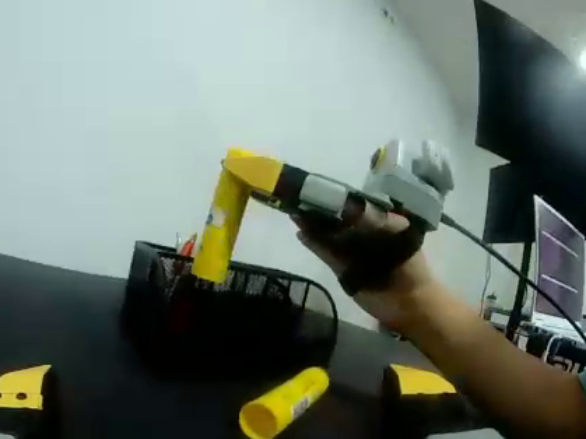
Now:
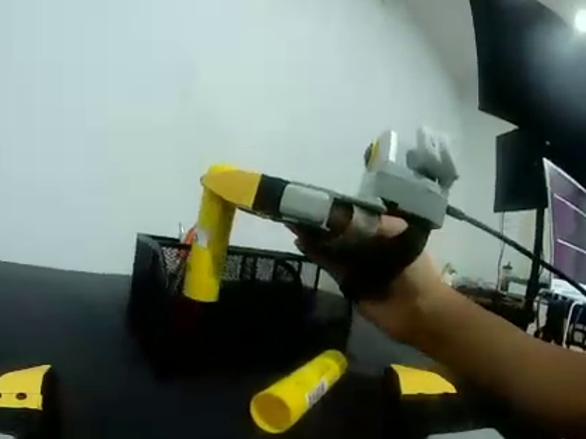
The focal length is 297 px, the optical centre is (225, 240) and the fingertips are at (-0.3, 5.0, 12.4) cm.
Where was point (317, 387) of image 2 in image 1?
[301, 401]
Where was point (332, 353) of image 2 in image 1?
[315, 370]
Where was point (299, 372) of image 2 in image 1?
[286, 386]
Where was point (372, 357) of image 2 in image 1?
[356, 373]
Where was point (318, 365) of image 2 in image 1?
[303, 380]
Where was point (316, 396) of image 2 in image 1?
[301, 409]
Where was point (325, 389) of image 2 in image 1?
[308, 403]
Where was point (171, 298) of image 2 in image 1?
[167, 303]
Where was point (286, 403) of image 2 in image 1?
[273, 413]
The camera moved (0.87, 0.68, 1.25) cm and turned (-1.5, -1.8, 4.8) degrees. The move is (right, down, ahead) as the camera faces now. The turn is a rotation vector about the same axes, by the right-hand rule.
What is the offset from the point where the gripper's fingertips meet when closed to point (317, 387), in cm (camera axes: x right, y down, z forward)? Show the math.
In image 1: (301, 401)
Lens distortion: too large to triangulate
Depth by eye ≈ 17.6 cm
Right of the camera ≈ 6.2 cm
Down from the camera ≈ 10.0 cm
From the fingertips = (right, down, depth) - fingertips = (6.2, 10.0, 17.6) - (-0.3, 5.0, 12.4) = (6.5, 5.0, 5.2) cm
Between the fingers? no
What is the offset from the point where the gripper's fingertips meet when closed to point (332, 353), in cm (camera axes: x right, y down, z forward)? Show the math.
In image 1: (315, 370)
Lens distortion: too large to triangulate
Depth by eye ≈ 23.0 cm
Right of the camera ≈ 9.2 cm
Down from the camera ≈ 9.6 cm
From the fingertips = (right, down, depth) - fingertips = (9.2, 9.6, 23.0) - (-0.3, 5.0, 12.4) = (9.5, 4.6, 10.6) cm
Between the fingers? no
